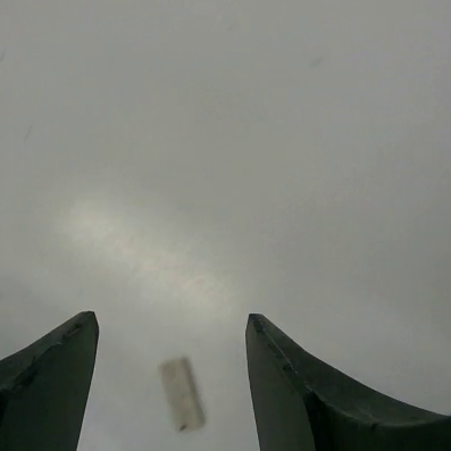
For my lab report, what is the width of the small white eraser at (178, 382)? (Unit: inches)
0.9
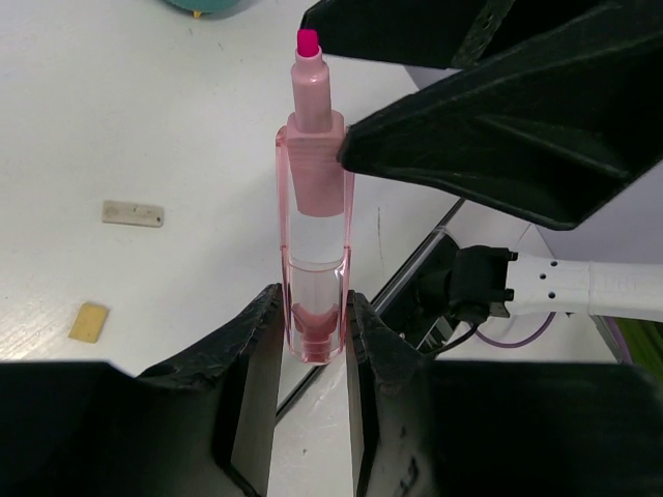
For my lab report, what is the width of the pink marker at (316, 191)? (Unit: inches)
1.0
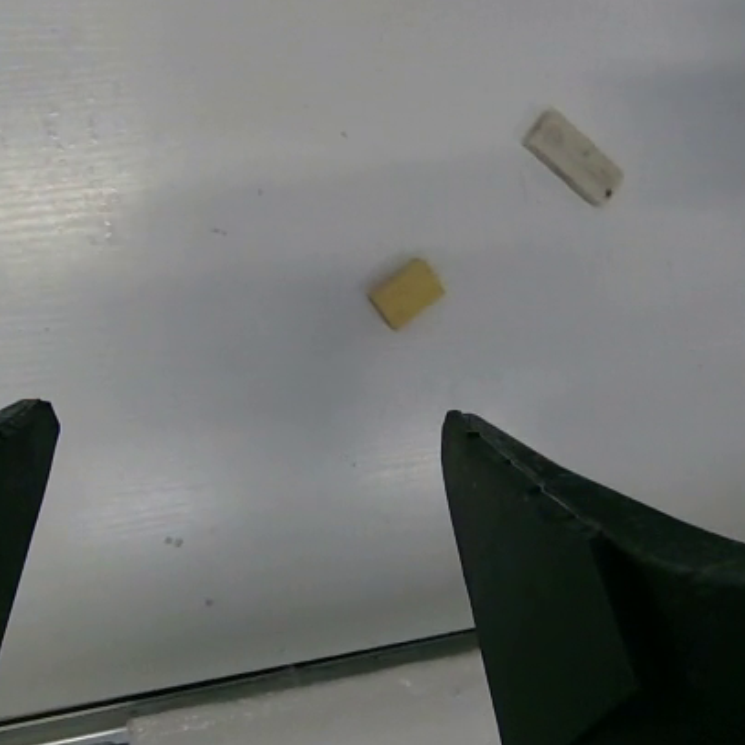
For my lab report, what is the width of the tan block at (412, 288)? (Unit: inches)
0.9
